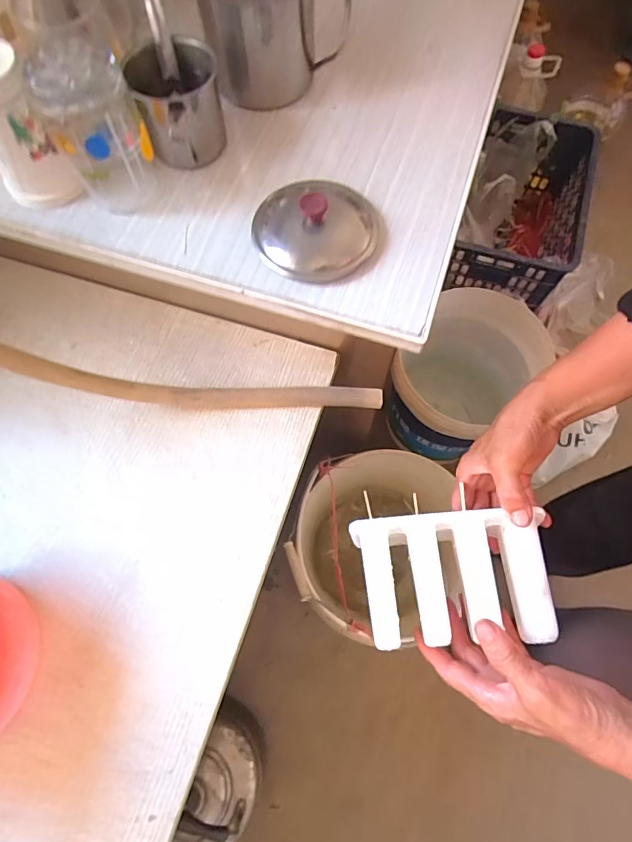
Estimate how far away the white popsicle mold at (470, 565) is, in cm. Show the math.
Edges: (365, 580), (548, 580)
True size ≈ 15.5 cm
Size in pixels = 548 - 365 = 183 px
Focal length ≈ 440 px
Distance = focal length × true size / size in pixels = 440 × 15.5 / 183 = 37.3 cm
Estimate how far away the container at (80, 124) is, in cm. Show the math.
Edges: (48, 40), (134, 212)
True size ≈ 15.0 cm
Size in pixels = √((134 - 48)² + (212 - 40)²) = 192 px
Distance = focal length × true size / size in pixels = 440 × 15.0 / 192 = 34.4 cm
